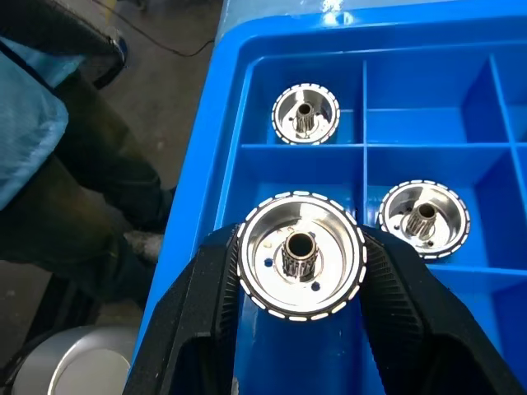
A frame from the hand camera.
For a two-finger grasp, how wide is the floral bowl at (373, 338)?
I don't see any floral bowl in this image.
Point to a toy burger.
This photo doesn't show any toy burger.
